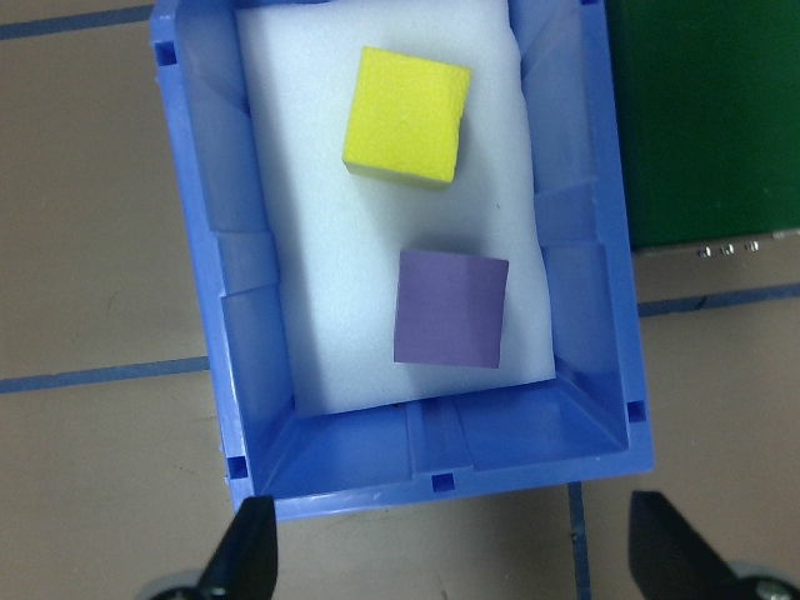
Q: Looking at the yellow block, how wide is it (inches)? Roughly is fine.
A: About 2 inches
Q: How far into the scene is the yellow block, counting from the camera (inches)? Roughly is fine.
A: About 12 inches
